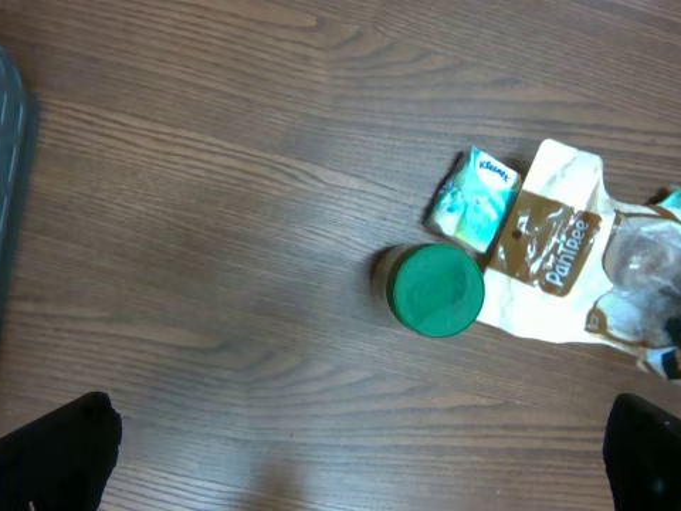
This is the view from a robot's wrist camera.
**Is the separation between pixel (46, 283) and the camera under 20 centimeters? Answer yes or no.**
No

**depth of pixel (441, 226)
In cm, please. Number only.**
37.7

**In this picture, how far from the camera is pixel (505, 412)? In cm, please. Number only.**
41.0

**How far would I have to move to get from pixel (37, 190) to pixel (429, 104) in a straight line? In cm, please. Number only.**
33.1

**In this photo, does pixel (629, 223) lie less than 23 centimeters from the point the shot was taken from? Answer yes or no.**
No

